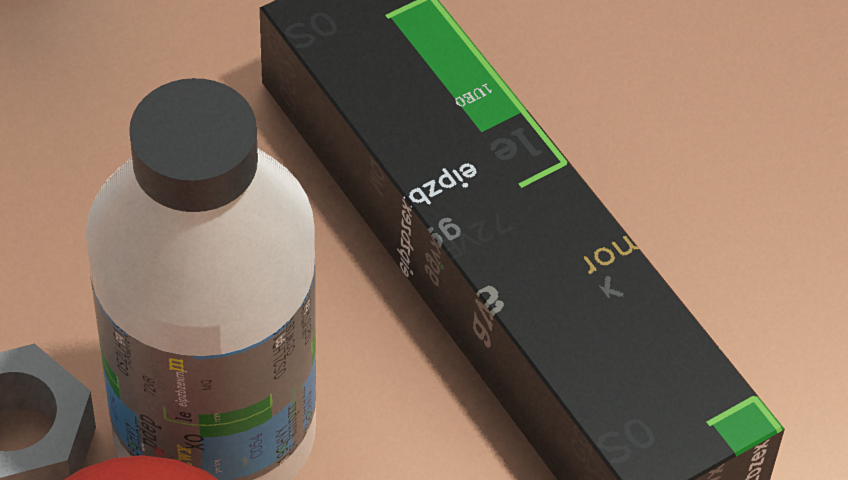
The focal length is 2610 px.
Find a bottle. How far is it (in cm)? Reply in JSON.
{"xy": [206, 291], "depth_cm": 63.1}
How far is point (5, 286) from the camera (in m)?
0.76
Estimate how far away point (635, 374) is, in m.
0.70
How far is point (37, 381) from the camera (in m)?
0.72
